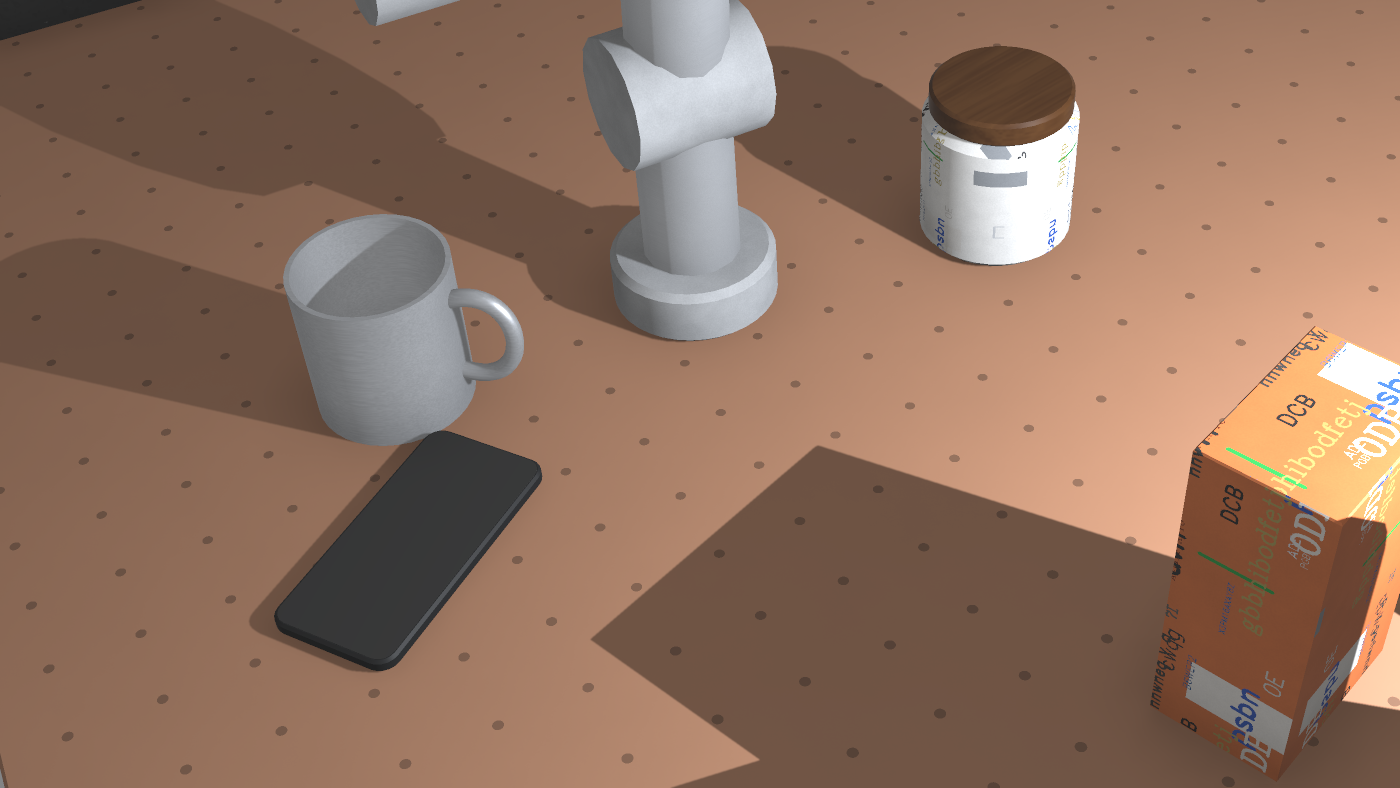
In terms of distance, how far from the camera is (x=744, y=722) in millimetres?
859

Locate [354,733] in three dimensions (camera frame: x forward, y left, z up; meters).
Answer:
(0.868, 0.163, -0.160)

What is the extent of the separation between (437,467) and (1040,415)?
12.81 inches

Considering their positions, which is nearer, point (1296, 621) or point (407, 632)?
point (1296, 621)

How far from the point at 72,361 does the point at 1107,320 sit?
0.60m

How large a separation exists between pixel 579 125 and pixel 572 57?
83mm

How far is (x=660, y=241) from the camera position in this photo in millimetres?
1034

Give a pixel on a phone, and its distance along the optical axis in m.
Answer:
(408,550), 0.940 m

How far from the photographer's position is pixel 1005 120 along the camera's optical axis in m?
1.02

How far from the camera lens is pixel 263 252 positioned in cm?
114.2

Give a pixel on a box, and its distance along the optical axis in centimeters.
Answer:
[1286,554], 73.1 centimeters

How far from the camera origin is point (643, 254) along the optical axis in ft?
3.48

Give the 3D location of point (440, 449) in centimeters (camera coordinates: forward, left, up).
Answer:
(99.3, 14.0, -3.0)

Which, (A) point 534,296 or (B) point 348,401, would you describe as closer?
(B) point 348,401

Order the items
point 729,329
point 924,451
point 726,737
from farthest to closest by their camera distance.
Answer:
1. point 729,329
2. point 924,451
3. point 726,737

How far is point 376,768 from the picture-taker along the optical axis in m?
0.85

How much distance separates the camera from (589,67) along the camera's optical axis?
3.243ft

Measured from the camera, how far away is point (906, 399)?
3.312 feet

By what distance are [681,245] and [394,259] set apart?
6.33 inches
